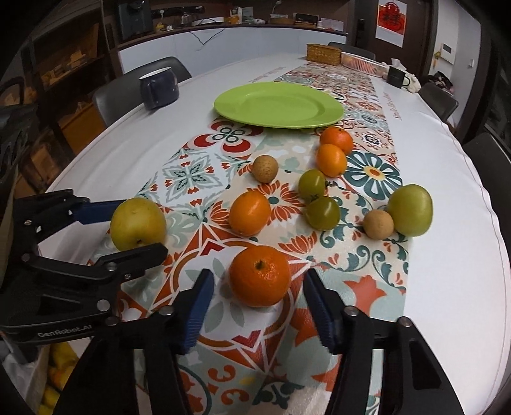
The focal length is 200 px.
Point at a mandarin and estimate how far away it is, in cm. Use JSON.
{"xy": [259, 274], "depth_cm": 10.8}
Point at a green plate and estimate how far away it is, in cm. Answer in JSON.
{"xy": [265, 104], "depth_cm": 30.5}
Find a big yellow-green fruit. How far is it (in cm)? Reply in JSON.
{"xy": [139, 223], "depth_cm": 12.2}
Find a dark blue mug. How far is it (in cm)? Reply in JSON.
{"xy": [158, 85], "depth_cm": 30.8}
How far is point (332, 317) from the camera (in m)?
0.072
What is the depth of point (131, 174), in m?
0.218
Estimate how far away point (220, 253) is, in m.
0.153
